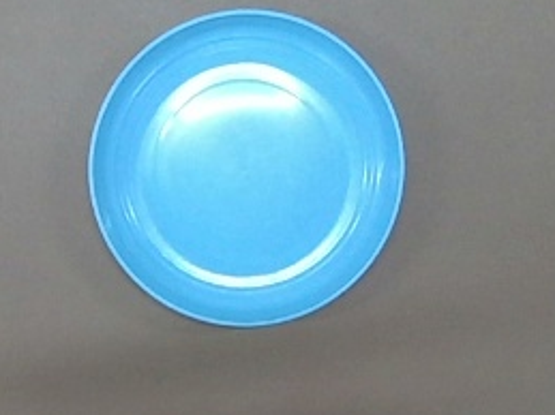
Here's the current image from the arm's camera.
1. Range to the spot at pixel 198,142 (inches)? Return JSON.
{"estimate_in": 21.3}
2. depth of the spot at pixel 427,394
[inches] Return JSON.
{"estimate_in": 22.5}
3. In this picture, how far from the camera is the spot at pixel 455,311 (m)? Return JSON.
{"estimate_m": 0.571}
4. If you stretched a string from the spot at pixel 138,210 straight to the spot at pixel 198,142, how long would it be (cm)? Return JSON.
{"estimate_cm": 5.9}
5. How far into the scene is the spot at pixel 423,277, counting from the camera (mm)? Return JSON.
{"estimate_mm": 567}
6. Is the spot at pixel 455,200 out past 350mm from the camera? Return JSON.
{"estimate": true}
